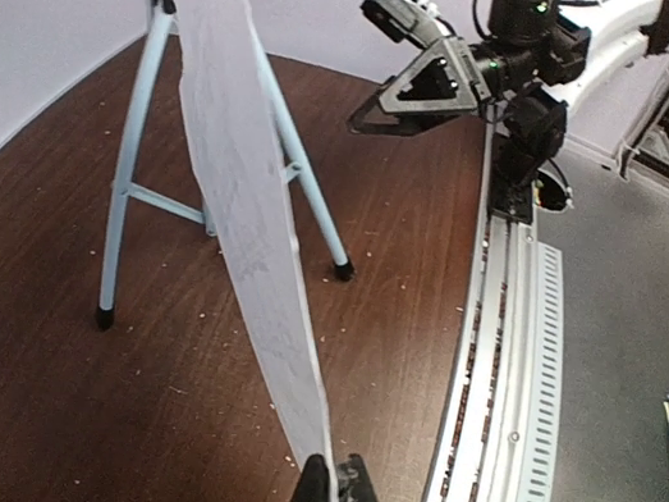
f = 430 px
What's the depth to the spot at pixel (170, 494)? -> 0.307m
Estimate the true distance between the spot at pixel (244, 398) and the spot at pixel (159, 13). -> 0.323m
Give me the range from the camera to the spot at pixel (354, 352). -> 0.417m
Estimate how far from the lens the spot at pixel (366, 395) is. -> 0.392m
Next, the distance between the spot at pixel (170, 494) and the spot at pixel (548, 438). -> 0.365m
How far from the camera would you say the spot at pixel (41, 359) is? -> 0.354m
